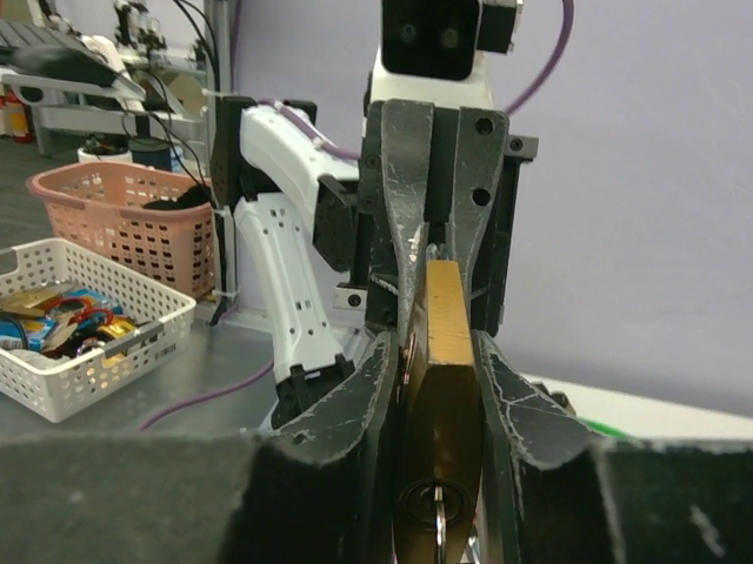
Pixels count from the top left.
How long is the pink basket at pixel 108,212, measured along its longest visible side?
around 0.292 meters
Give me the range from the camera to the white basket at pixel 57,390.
Approximately 0.559 meters.
